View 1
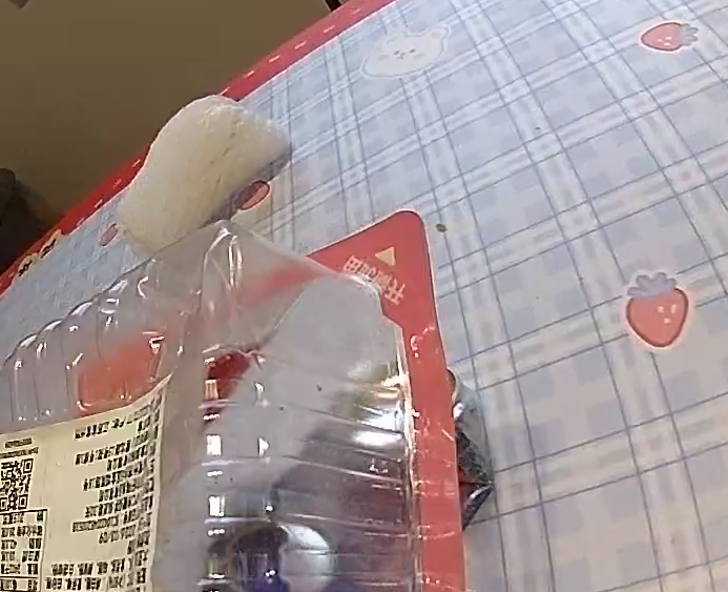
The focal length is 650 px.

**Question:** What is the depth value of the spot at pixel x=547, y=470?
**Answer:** 8.3 in

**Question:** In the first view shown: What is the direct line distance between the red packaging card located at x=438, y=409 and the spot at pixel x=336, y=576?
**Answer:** 1.5 in

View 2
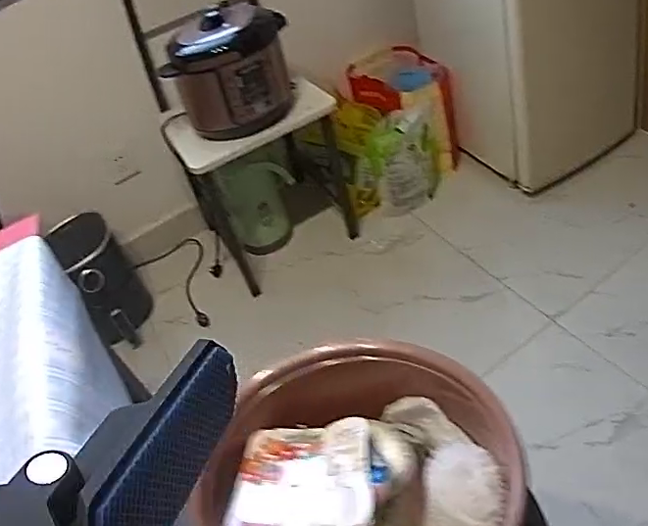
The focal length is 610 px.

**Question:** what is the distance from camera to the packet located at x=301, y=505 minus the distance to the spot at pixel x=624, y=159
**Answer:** -47.0 in

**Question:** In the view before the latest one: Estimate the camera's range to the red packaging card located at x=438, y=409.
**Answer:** 4.8 in

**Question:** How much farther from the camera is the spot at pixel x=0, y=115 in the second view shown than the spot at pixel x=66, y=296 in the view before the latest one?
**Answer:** 35.4 in

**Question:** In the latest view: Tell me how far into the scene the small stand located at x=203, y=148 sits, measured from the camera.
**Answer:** 55.2 in

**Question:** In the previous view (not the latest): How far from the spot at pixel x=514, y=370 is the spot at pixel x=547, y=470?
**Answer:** 1.7 in

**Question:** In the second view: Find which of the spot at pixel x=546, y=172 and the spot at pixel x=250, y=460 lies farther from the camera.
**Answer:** The spot at pixel x=546, y=172

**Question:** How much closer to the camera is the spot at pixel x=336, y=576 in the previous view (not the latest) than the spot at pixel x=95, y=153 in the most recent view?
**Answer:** 59.9 in

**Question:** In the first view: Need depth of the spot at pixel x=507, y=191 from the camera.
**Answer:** 11.5 in

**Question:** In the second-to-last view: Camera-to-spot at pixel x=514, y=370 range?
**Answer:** 9.4 in

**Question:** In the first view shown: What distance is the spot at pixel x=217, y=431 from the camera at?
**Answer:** 3.8 in

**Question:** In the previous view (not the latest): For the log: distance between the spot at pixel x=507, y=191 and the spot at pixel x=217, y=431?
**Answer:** 8.8 in

